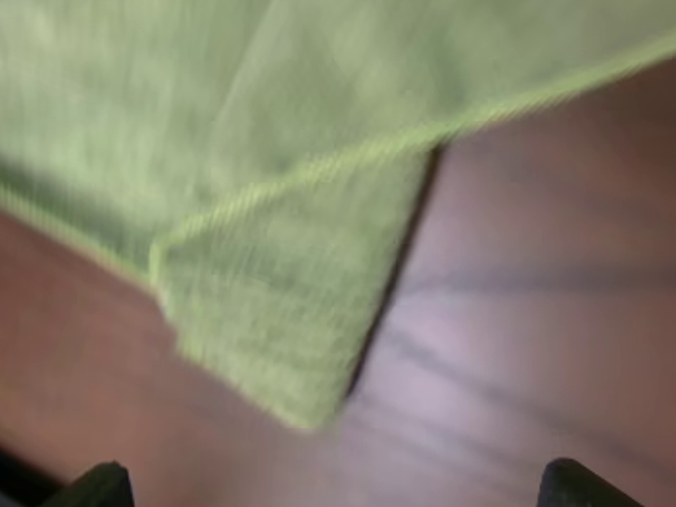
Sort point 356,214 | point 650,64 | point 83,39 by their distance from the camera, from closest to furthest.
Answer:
point 650,64 → point 356,214 → point 83,39

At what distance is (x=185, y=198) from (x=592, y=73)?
0.132 meters

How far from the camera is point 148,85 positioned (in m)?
0.206

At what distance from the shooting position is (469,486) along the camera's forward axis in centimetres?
20.1

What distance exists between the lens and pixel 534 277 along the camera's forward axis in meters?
0.171

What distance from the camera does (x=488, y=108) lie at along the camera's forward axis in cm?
16.3

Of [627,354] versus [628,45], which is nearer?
[628,45]

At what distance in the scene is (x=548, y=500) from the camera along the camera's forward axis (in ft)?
0.298

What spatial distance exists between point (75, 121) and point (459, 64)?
14.1 cm

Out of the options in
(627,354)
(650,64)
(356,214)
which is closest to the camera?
(650,64)

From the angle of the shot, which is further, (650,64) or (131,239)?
(131,239)

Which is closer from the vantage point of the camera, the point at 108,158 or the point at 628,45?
the point at 628,45

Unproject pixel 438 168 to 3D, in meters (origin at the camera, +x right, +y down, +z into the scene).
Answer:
(0.028, -0.023, 0.173)

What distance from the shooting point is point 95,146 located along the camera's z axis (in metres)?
0.225

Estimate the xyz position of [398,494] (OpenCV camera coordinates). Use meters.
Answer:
(0.021, 0.084, 0.215)

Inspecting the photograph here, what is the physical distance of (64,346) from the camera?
0.885ft

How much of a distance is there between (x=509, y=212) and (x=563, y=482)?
94 millimetres

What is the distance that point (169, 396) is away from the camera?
25.0 cm

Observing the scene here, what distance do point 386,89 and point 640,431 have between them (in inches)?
4.62

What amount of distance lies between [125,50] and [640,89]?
15.5 centimetres

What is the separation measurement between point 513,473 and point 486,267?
0.068 meters

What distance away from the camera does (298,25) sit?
0.585 ft

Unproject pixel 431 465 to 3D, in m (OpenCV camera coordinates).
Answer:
(0.031, 0.071, 0.205)
